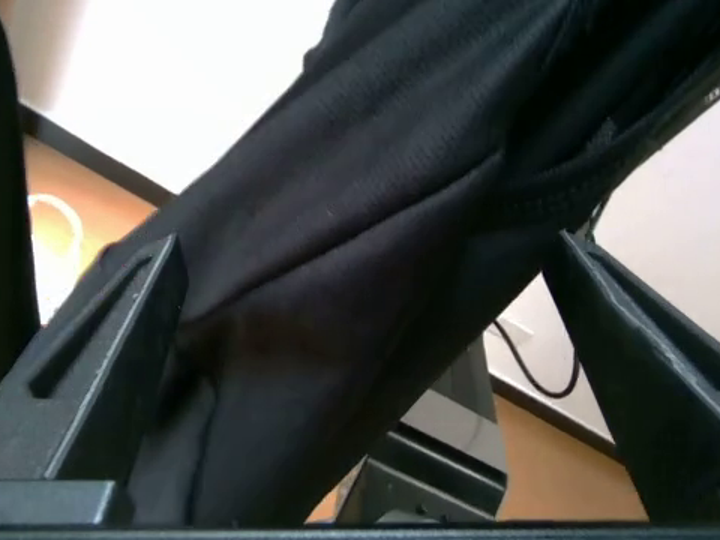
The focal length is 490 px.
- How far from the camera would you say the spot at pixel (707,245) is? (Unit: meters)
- 1.54 m
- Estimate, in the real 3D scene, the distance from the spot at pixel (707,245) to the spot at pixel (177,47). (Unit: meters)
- 1.75 m
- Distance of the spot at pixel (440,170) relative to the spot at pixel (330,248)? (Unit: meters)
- 0.04 m
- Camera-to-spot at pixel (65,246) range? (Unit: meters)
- 1.10 m
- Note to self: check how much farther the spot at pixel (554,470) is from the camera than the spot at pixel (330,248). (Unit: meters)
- 1.79 m
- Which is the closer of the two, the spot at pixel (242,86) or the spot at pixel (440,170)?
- the spot at pixel (440,170)
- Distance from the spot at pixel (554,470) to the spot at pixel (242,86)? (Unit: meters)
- 1.82 m
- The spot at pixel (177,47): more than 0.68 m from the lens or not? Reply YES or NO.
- YES
